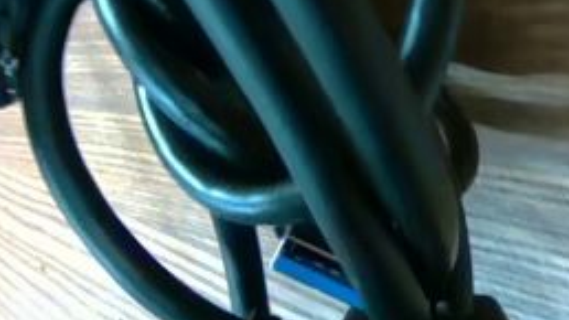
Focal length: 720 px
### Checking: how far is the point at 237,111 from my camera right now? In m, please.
Its depth is about 0.102 meters.

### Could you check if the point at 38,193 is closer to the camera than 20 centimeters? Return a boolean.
false

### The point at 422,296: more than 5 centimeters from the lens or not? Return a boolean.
true

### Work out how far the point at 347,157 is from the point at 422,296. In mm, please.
I get 19 millimeters.

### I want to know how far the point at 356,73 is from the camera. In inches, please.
That's 2.7 inches.

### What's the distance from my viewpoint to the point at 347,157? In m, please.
About 0.074 meters from the camera.

